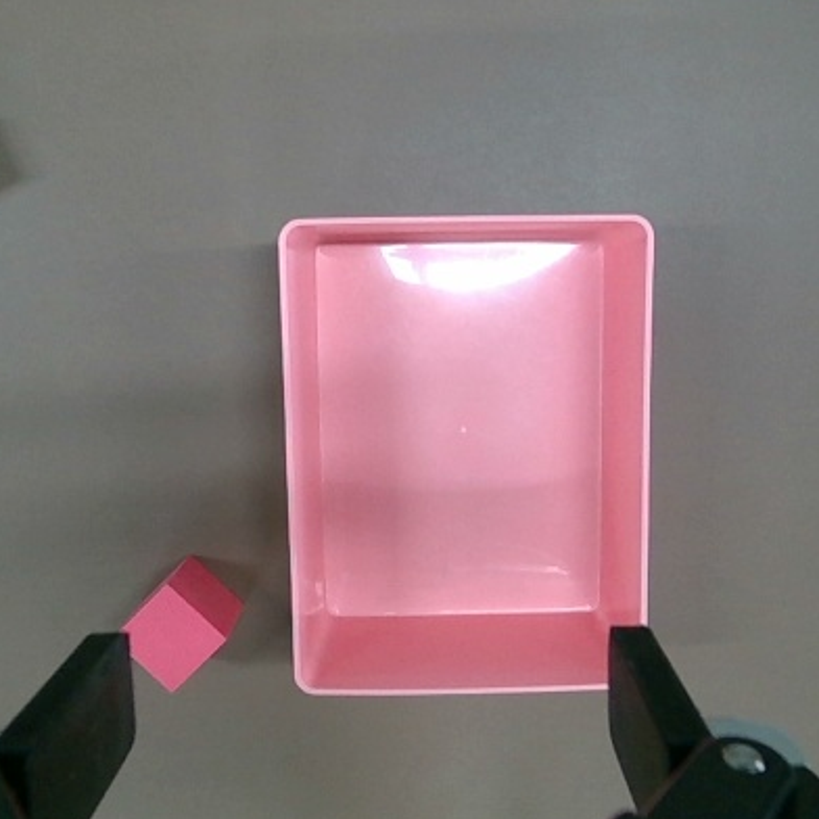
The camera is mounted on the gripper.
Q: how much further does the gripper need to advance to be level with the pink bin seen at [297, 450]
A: 38.1cm forward.
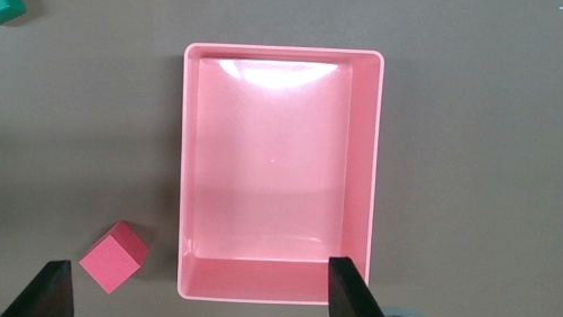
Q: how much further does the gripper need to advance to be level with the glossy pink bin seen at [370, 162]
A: 37.6cm forward.
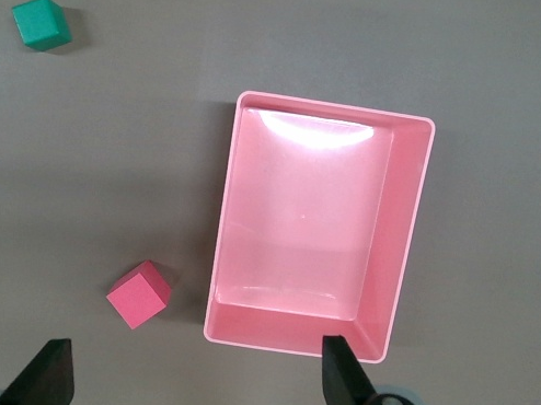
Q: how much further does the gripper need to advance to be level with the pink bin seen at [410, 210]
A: 36.6cm forward.
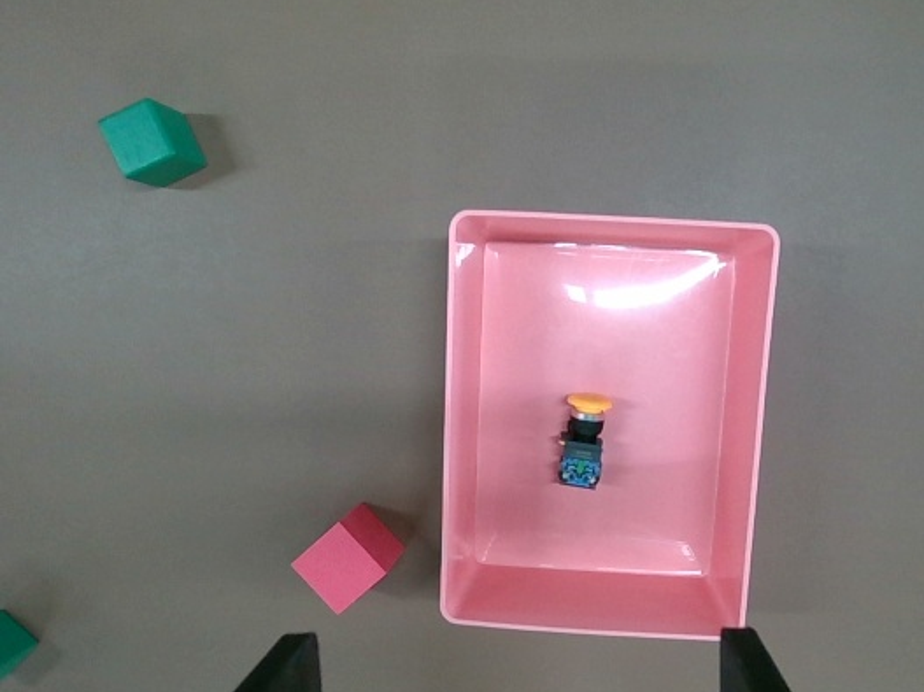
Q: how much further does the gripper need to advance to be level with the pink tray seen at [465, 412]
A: 40.5cm forward.
